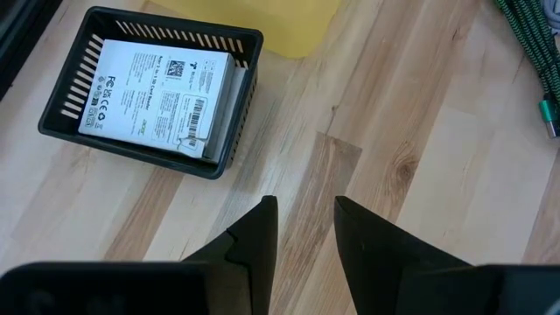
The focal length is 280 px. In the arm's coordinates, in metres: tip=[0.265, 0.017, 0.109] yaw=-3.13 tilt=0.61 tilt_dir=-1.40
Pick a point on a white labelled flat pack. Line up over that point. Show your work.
White labelled flat pack: pixel (162, 87)
Spot straight below the gripper: (311, 222)
Offset right in the image ~ -0.115 m
Offset up in the image ~ 0.103 m
Image right, in the arm's axes = (cos(yaw), sin(yaw)) = (cos(-3.13), sin(-3.13)) = (-1.000, -0.012)
Image up, in the arm's axes = (-sin(yaw), cos(yaw)) = (0.012, -1.000)
Move = offset right * image right + offset up * image up = -0.115 * (-1.000, -0.012) + 0.103 * (0.012, -1.000) = (0.116, -0.102) m
Goal = tip + move = (0.265, 0.017) + (0.116, -0.102) = (0.381, -0.085) m
Length of the move = sqrt(0.116**2 + (-0.102)**2) = 0.154 m
Already lined up (within 0.02 m)? 0.154 >= 0.02, so no
